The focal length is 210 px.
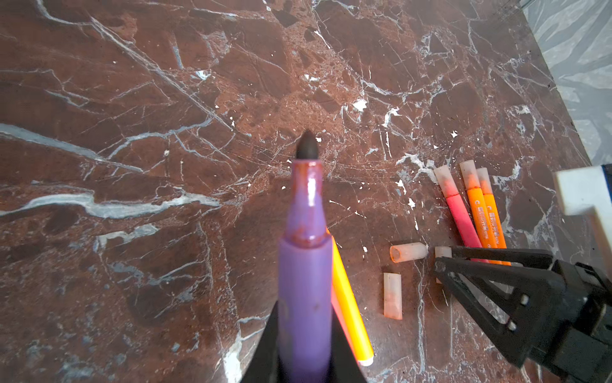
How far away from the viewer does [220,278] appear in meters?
0.162

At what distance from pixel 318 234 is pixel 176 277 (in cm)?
14.6

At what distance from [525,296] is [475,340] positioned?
0.355 feet

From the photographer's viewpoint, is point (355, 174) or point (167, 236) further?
point (355, 174)

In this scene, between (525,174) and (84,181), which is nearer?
(84,181)

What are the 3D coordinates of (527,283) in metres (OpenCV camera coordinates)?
(0.157, 0.061, 0.151)

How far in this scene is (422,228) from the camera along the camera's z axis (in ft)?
0.795

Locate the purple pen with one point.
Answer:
(304,265)

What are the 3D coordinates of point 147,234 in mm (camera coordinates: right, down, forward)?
(-113, 29, 154)

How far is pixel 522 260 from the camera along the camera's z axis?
0.652 feet

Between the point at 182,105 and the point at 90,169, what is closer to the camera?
the point at 90,169

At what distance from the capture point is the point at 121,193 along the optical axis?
0.155 metres

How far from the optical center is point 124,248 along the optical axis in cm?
14.7

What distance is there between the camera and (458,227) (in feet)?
0.841

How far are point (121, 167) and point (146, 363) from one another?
0.411 feet

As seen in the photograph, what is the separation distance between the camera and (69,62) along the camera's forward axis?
0.165 metres

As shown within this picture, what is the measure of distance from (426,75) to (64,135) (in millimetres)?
411

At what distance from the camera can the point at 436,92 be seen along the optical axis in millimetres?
321
